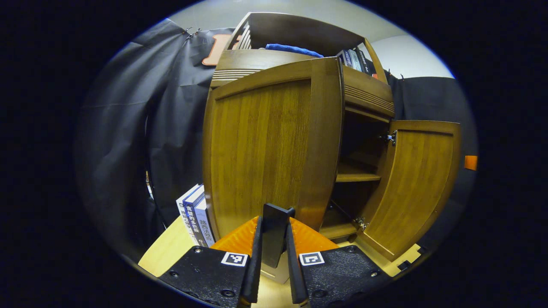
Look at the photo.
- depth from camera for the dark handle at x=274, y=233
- approximately 11.9 centimetres
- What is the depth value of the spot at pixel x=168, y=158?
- approximately 49.7 centimetres
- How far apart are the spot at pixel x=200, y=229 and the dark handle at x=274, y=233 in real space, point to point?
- approximately 34.9 centimetres
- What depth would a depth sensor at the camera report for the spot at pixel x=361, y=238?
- approximately 34.5 centimetres
